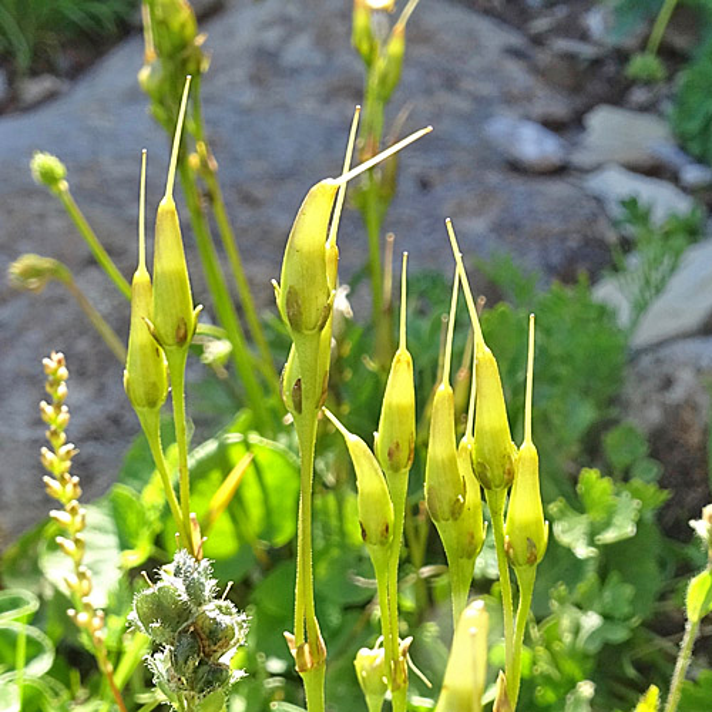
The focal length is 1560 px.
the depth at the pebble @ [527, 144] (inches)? ~17.0 in
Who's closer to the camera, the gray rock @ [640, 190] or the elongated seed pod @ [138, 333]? The elongated seed pod
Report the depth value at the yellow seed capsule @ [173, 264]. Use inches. ~6.2 in
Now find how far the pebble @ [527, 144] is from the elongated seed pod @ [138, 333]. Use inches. ~11.1 in
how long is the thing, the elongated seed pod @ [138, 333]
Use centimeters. ~2.7 cm
